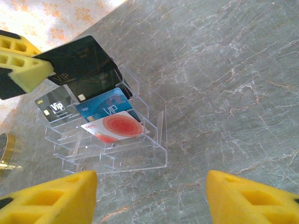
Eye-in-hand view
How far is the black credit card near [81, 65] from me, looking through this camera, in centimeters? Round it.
20 cm
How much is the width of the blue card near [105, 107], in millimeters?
31 mm
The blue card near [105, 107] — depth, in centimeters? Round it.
24 cm
